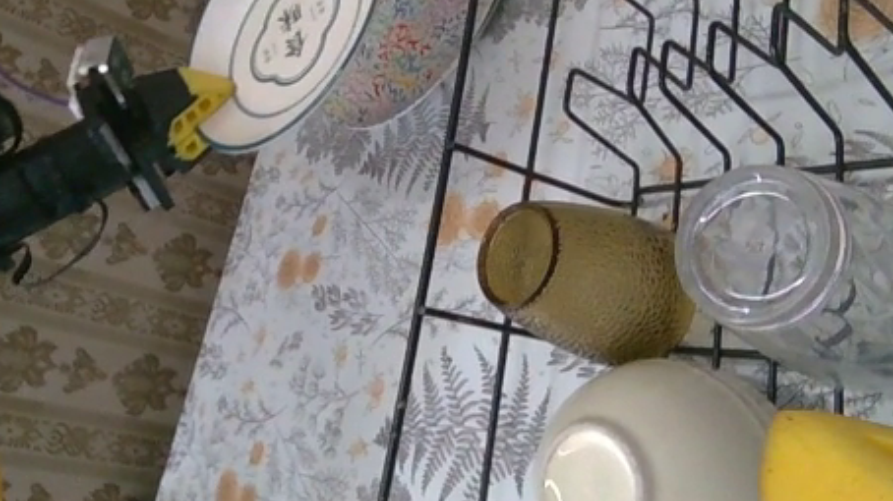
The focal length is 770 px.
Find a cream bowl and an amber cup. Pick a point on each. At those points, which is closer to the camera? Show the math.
Cream bowl: pixel (646, 500), depth ≈ 26.8 cm
Amber cup: pixel (581, 274), depth ≈ 31.9 cm
Comparison: 26.8 < 31.9
Closer: cream bowl
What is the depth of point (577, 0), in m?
0.518
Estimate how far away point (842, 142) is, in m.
0.340
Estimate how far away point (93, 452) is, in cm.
82.2
